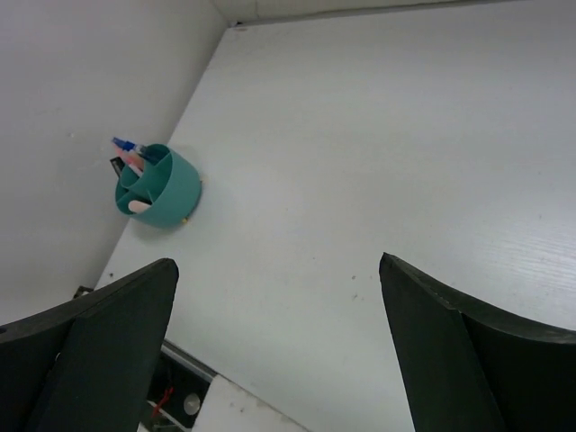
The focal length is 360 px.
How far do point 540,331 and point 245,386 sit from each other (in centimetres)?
51.1

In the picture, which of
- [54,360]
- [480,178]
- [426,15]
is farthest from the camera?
[426,15]

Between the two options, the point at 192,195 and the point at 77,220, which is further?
the point at 77,220

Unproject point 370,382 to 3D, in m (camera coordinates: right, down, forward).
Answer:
(0.101, 0.205, 0.444)

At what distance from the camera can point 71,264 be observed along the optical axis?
73.7cm

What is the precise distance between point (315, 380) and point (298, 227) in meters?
0.23

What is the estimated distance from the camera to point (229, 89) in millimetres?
788

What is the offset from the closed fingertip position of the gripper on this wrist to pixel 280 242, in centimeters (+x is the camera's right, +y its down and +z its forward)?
(-1.0, 2.0, 43.1)

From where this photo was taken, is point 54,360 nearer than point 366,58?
Yes

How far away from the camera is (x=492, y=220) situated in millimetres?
449

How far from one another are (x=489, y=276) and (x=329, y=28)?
0.56 meters

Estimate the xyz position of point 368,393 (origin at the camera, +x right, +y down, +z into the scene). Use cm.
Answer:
(9.8, 21.8, 43.9)

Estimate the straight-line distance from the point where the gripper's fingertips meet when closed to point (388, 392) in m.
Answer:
0.36

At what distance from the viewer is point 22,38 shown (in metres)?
0.60

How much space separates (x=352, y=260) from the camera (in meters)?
0.51

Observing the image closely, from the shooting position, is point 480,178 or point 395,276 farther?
point 480,178

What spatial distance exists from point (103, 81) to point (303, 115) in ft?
1.36

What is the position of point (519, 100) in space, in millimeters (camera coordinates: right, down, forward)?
(320, -165, 489)

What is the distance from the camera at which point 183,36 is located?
0.83 m

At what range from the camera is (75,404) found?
8.0 centimetres

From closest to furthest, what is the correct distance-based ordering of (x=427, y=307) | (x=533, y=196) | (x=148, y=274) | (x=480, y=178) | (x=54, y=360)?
(x=54, y=360)
(x=427, y=307)
(x=148, y=274)
(x=533, y=196)
(x=480, y=178)

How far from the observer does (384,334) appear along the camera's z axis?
457 mm

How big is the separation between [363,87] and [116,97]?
0.51m

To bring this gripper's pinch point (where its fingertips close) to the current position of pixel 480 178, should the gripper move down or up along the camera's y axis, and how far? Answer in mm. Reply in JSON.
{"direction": "up", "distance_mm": 73}

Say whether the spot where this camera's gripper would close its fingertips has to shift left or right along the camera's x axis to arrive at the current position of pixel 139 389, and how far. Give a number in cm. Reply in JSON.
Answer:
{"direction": "left", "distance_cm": 4.3}

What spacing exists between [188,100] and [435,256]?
0.69 m

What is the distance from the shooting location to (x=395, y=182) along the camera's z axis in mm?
528
